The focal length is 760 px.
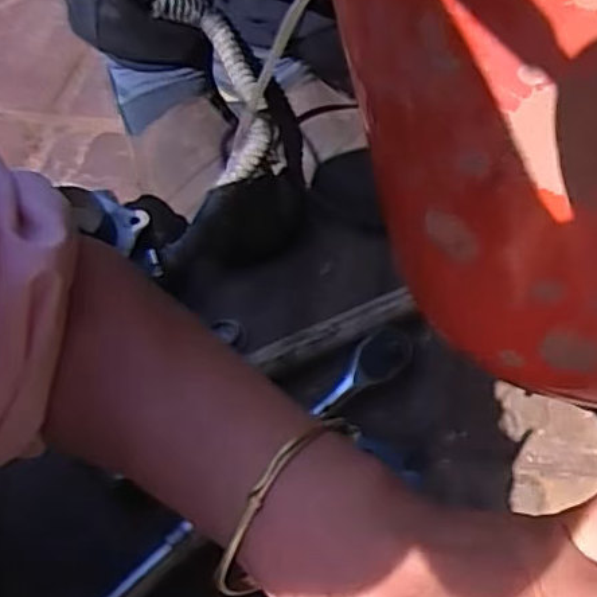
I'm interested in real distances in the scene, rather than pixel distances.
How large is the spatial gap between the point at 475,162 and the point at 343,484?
130 mm

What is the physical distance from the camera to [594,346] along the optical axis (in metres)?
0.160

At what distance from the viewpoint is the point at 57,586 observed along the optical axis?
1.912 ft

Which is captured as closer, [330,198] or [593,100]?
[593,100]

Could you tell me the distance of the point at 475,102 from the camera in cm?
11.7

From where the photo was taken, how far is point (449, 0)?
0.103 m

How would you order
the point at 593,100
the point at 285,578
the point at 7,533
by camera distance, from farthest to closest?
the point at 7,533
the point at 285,578
the point at 593,100

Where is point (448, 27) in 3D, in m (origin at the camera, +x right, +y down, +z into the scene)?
(0.022, -0.040, 0.108)

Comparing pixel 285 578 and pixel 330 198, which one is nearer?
pixel 285 578

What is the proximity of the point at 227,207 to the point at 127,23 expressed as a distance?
17.3 cm

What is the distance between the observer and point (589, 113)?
0.353 feet

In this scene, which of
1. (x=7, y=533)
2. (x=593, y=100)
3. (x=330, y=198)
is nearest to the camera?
(x=593, y=100)

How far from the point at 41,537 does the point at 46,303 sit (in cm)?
37.9

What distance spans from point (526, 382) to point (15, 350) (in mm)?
183

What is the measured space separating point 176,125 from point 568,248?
61.3 cm

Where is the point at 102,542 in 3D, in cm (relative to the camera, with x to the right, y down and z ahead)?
(-14.3, 18.3, 59.8)

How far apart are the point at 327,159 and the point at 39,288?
45.2cm

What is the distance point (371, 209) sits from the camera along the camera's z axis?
0.699 metres

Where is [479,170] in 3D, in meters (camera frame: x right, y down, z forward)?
(0.032, -0.022, 0.129)

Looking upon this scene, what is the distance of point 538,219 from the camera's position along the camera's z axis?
5.17 inches

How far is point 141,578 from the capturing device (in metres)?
0.567

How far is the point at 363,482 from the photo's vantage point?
0.751ft
